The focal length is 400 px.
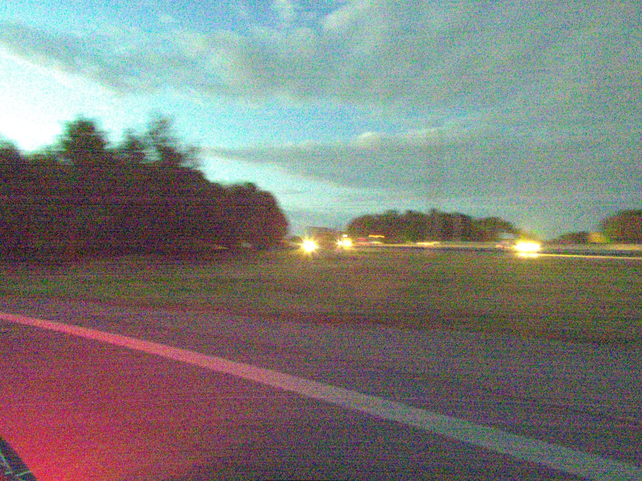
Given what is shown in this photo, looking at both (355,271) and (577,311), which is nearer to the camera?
(577,311)

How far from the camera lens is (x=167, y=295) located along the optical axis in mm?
9705

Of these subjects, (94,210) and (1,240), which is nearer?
(1,240)

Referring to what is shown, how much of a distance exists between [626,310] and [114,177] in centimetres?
2480

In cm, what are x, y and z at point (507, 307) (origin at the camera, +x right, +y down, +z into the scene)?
(331, 115, 723)

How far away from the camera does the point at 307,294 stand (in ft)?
35.0

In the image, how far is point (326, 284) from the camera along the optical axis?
40.9 ft

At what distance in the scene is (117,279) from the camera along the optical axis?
1537 cm

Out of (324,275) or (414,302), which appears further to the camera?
(324,275)

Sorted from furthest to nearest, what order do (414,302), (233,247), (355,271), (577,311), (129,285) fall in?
(233,247)
(355,271)
(129,285)
(414,302)
(577,311)

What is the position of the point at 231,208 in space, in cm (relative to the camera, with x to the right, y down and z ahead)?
(-679, -239, 3019)

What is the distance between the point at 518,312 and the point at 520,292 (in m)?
2.80

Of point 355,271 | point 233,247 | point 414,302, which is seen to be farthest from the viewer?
point 233,247

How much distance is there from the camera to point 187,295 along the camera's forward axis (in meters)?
9.61

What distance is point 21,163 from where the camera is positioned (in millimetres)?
21549

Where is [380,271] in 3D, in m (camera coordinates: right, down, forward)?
(2.39, 1.20, 16.16)

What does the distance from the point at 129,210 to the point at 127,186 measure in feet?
11.9

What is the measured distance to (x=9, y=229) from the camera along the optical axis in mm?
16188

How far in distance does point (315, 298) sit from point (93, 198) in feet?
54.5

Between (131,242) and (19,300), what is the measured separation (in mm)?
10389

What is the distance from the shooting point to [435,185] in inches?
1172

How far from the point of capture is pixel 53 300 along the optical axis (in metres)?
9.52

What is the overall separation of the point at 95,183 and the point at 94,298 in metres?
15.2
